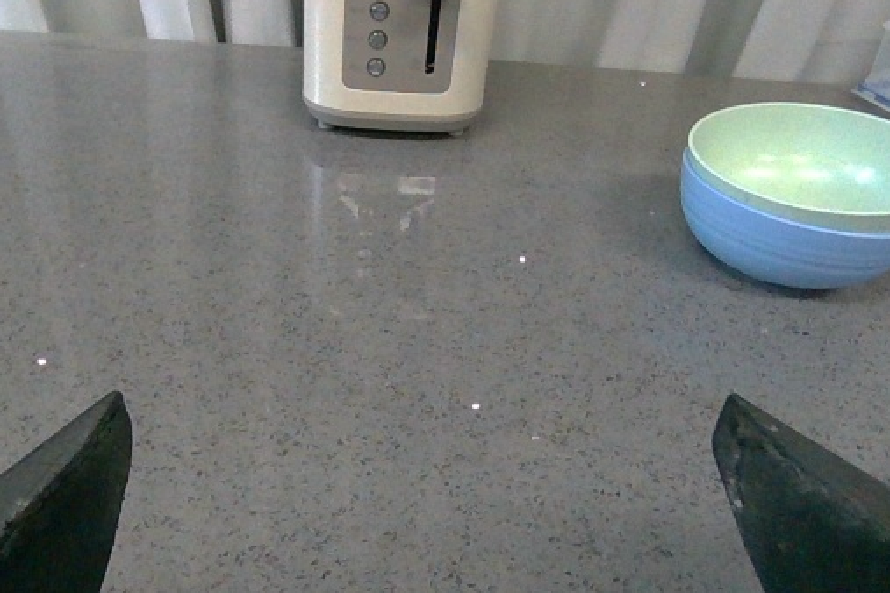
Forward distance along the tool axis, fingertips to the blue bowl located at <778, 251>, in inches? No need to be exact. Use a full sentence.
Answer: The gripper's remaining advance to be level with the blue bowl located at <778, 251> is 10 inches.
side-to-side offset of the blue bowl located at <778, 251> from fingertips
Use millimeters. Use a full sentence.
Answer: The sideways correction needed to align the end effector with the blue bowl located at <778, 251> is 221 millimeters to the right.
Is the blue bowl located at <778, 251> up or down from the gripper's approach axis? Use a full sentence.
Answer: In gripper coordinates, the vertical direction toward the blue bowl located at <778, 251> is down.
